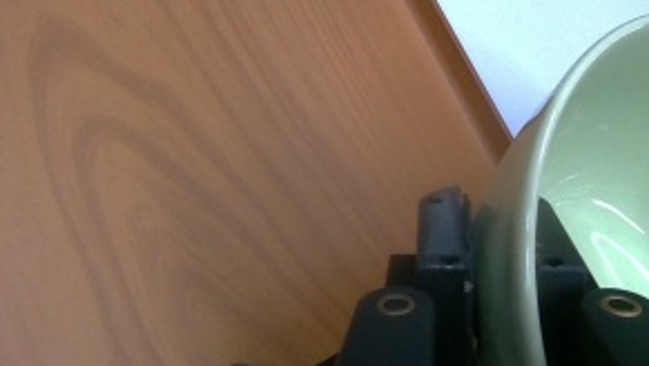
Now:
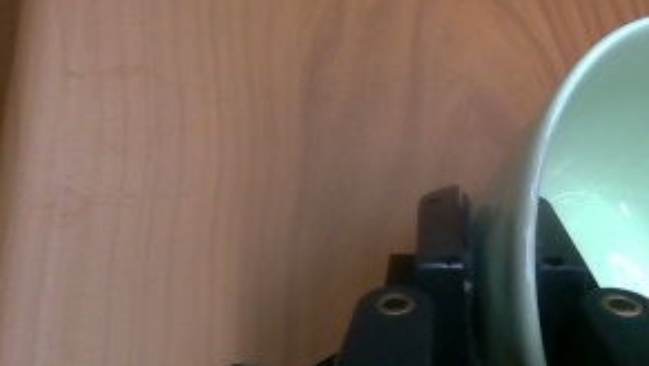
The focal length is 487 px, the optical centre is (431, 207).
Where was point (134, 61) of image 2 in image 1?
out of view
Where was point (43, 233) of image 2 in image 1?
out of view
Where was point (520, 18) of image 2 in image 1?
out of view
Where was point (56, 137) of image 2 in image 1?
out of view
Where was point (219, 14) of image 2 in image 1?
out of view
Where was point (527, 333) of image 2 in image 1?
moved
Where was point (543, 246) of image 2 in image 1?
on the gripper
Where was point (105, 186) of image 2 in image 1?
out of view
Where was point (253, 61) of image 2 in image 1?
out of view
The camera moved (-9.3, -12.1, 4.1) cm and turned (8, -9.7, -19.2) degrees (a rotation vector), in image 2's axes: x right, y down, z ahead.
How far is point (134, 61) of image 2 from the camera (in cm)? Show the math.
Same point in image 1: out of view, so can't triangulate
Depth by eye ≈ 12.5 cm
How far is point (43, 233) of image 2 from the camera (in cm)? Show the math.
Same point in image 1: out of view, so can't triangulate
Depth by eye ≈ 10.6 cm
